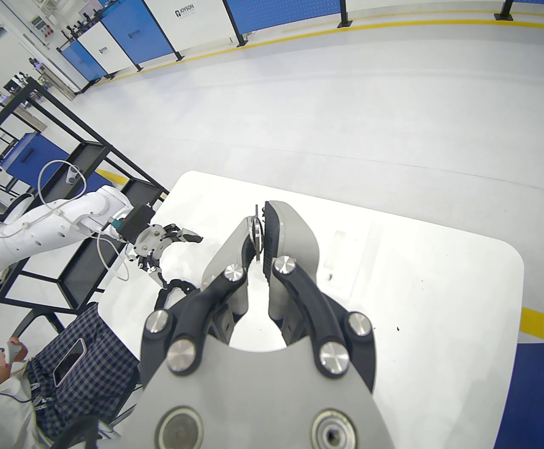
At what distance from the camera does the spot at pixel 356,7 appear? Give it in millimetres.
2088

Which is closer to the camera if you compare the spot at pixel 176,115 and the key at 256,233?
key at 256,233

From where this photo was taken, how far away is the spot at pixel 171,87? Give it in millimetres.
2936

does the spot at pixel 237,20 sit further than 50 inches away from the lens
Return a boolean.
True

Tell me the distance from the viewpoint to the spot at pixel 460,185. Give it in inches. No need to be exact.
40

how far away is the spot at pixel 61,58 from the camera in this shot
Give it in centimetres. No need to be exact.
385

